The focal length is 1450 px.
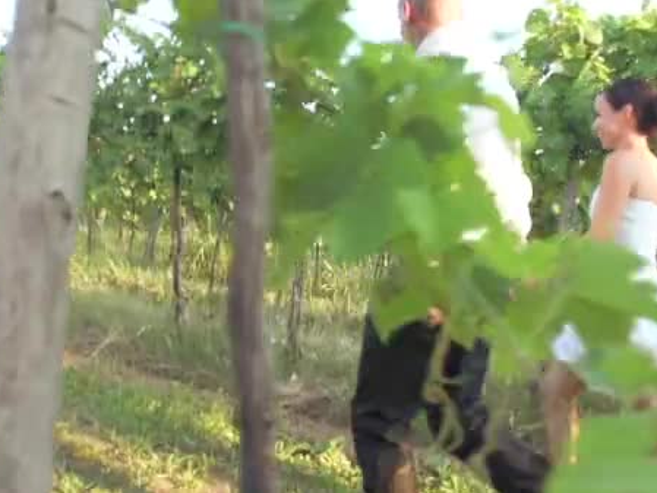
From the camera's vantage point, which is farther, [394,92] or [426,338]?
[426,338]

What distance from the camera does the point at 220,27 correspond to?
3.48ft

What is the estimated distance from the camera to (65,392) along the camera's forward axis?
645cm

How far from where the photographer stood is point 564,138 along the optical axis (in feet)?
22.8

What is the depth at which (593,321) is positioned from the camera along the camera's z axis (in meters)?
1.23

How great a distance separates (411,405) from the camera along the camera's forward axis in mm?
3640

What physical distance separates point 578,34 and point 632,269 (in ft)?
19.7

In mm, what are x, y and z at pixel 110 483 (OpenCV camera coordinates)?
(-760, 826, 5049)

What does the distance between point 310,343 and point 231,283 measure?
7.13m

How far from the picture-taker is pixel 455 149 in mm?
1364

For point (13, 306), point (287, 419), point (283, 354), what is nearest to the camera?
point (13, 306)

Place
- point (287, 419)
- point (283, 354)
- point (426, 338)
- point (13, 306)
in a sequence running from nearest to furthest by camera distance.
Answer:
point (13, 306), point (426, 338), point (287, 419), point (283, 354)

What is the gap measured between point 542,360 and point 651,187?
303 centimetres

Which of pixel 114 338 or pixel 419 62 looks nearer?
pixel 419 62

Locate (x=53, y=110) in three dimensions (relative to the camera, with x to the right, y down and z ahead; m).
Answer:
(-0.23, -0.12, 1.24)

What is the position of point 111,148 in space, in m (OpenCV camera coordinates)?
(-1.25, -0.57, 8.39)

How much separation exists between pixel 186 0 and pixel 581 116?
5.69 m

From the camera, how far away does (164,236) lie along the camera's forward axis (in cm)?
1297

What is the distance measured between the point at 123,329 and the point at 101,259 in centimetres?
351

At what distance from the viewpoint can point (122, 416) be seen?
599 cm

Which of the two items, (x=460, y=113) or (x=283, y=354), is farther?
(x=283, y=354)

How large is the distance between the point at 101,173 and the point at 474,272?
735 centimetres

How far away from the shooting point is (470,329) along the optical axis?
1.42m
